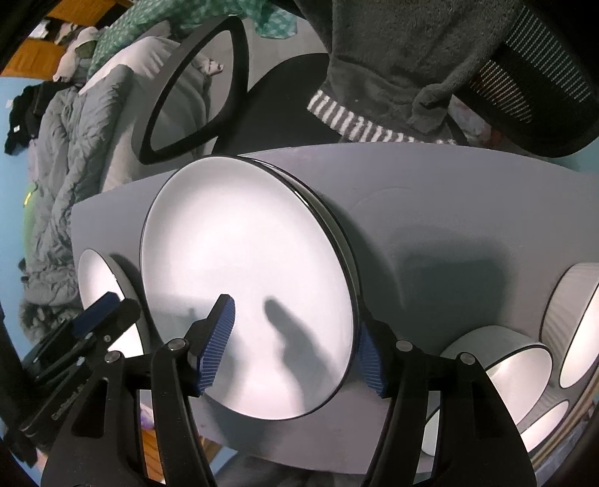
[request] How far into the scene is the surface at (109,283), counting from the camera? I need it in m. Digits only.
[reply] 0.238
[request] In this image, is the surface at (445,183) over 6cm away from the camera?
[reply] yes
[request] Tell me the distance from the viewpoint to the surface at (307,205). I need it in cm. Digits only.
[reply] 10.4
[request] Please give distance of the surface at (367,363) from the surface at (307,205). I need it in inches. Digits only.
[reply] 2.9
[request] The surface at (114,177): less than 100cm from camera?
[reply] yes
